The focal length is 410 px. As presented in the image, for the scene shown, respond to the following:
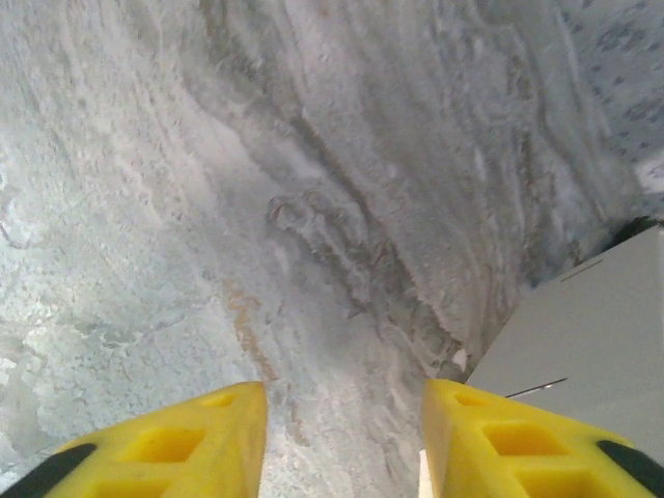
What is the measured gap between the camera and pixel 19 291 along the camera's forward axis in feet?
0.60

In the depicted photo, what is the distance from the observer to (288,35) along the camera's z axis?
0.26 metres

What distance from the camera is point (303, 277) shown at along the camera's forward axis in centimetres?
26.9

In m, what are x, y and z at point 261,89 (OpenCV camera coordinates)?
(-0.047, -0.099, 0.252)

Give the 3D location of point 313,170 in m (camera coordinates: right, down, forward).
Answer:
(-0.016, -0.053, 0.273)

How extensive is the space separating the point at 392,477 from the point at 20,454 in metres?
0.24

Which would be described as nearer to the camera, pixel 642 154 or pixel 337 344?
pixel 337 344

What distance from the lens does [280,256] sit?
259 millimetres

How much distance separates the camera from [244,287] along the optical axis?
0.803ft

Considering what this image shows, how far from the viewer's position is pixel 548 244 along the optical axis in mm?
455

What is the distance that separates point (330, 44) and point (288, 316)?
7.44 inches

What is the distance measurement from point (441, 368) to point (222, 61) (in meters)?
0.29

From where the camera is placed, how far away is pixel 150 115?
0.702 feet

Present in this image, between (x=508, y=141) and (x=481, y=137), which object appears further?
(x=508, y=141)

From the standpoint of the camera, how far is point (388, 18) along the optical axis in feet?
1.03

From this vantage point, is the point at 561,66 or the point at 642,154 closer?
the point at 561,66

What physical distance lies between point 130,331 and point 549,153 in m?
0.45
